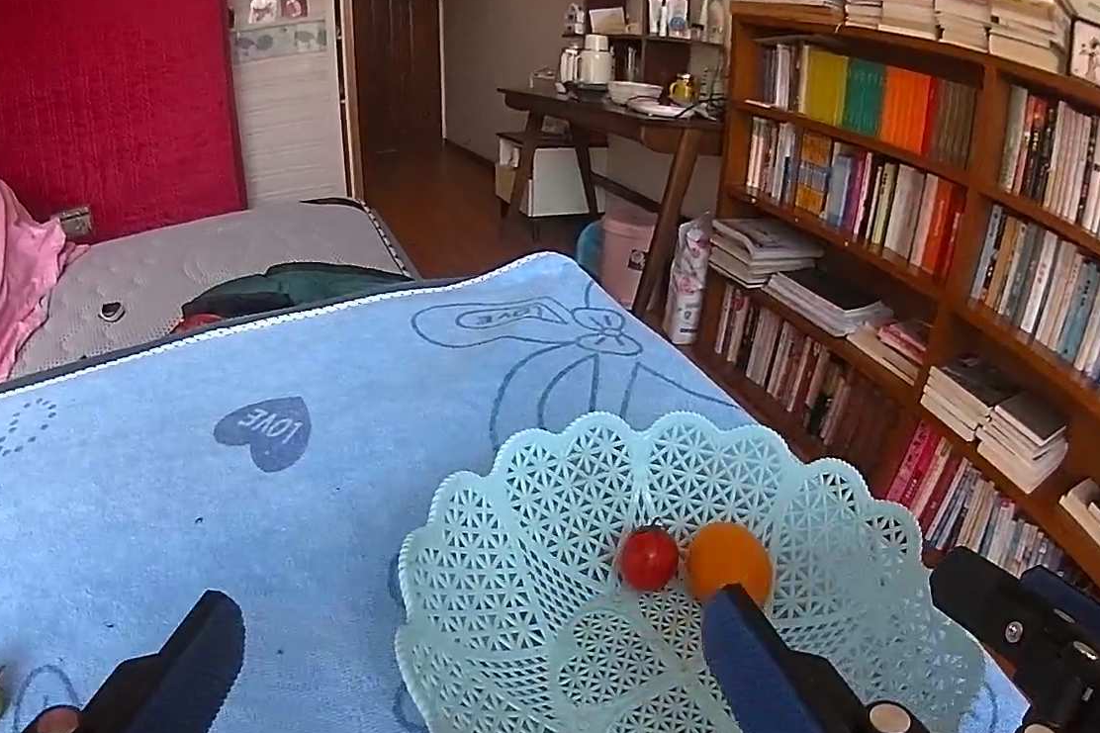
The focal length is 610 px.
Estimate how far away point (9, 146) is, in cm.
206.5
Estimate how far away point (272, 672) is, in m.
0.228
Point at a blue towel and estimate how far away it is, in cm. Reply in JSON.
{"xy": [84, 504], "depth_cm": 30.3}
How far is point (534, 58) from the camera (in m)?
3.060
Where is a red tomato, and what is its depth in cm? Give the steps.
Location: (648, 556)
Edge pixels: (648, 528), (648, 592)
Span in pixels = 592 − 528 = 64 px
Physical span ≈ 2.8 cm
Depth = focal length × physical span ÷ span in pixels = 610 × 2.8 ÷ 64 = 26.7 cm
